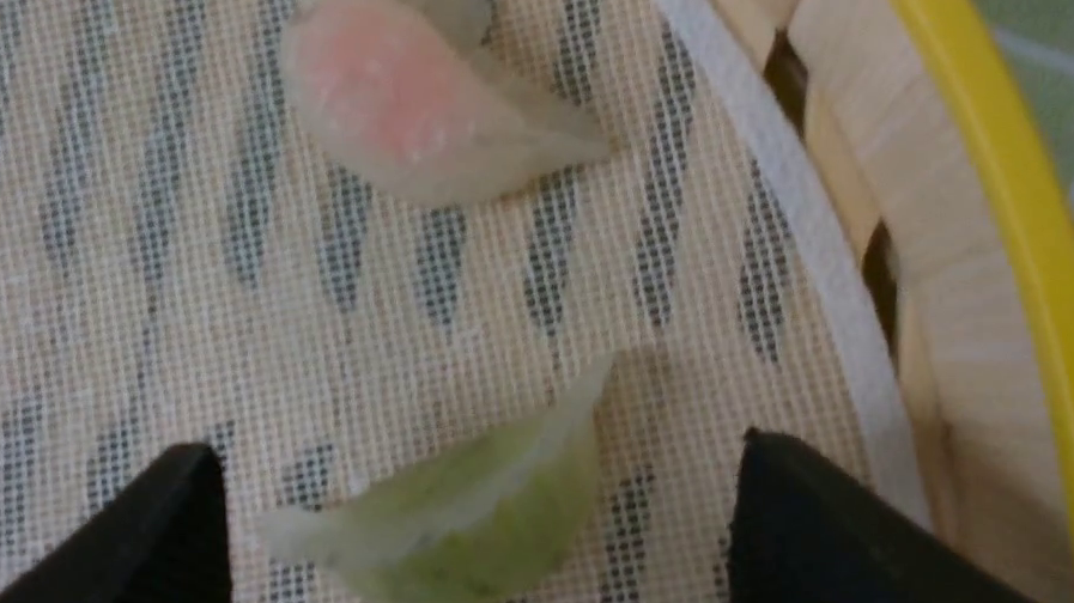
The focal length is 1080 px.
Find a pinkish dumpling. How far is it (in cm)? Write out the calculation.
Pixel: (414, 108)
Edges: (298, 0), (542, 175)
Size in pixels = sqrt((542 - 298)**2 + (175 - 0)**2) = 300 px
Actual size ~ 4.0 cm
Distance = focal length * actual size / size in pixels = 1080 * 4.0 / 300 = 14.4 cm
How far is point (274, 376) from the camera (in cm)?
13.8
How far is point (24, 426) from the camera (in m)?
0.144
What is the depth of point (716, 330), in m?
0.130
